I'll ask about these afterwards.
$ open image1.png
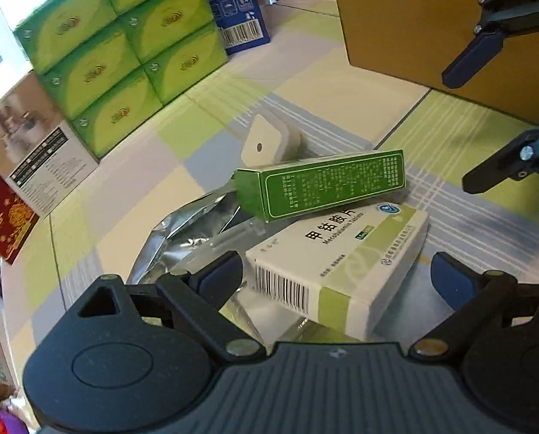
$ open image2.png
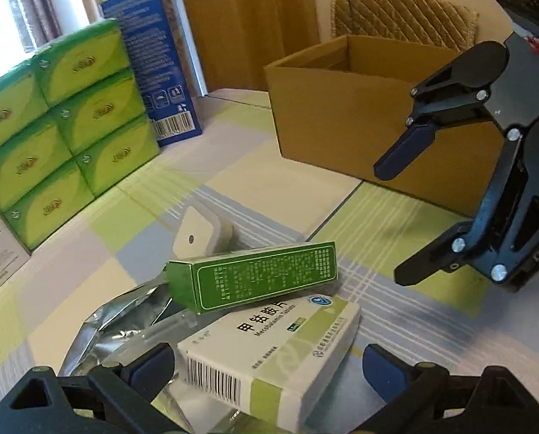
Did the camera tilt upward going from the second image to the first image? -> no
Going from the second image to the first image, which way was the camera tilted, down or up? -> down
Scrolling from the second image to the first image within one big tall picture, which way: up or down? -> down
